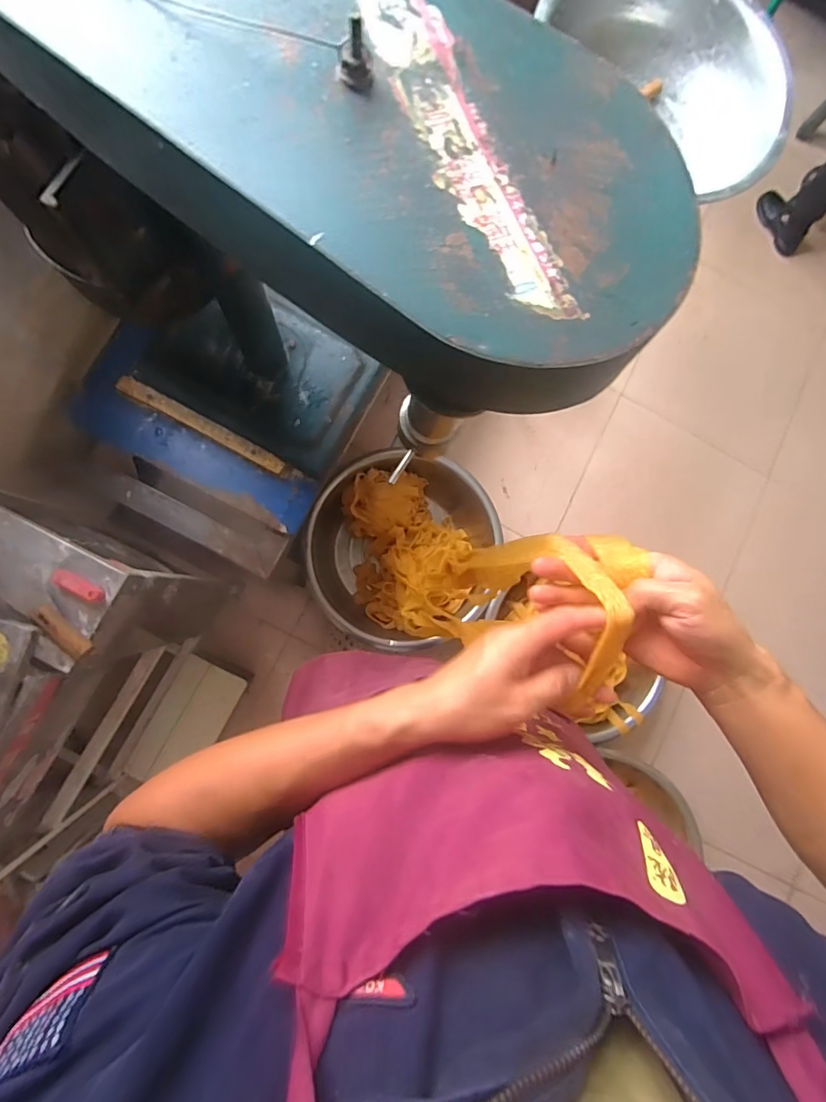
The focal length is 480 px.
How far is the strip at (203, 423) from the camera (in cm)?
91.7
